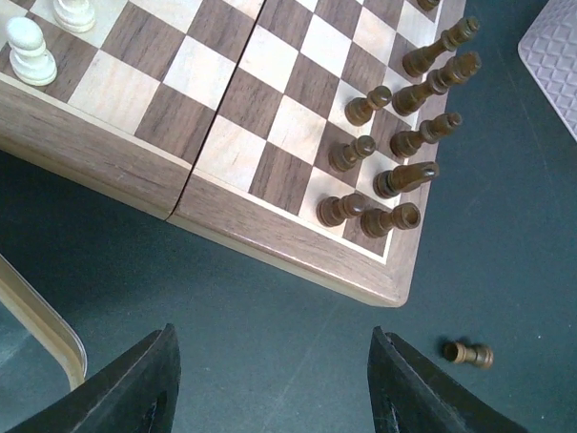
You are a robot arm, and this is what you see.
> Tool tip moves 6 centimetres along its heading. Still short of the round-topped dark brown chessman @ 334,210 afterwards? Yes or no?
Yes
> the board @ 321,47 less than 31 centimetres from the end effector fingertips
Yes or no?
Yes
> Left or right of the gripper: the round-topped dark brown chessman @ 334,210?
Right
